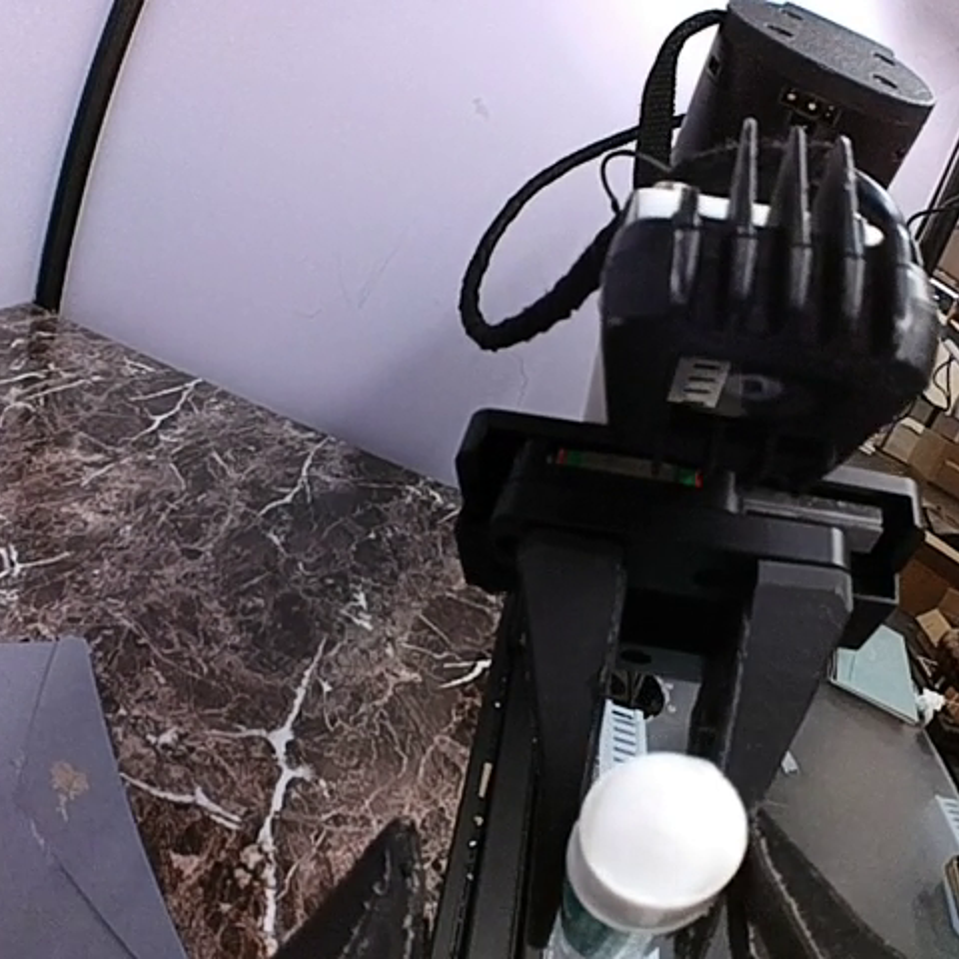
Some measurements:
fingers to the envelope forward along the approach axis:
6 cm
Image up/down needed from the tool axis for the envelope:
down
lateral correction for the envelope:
left: 24 cm
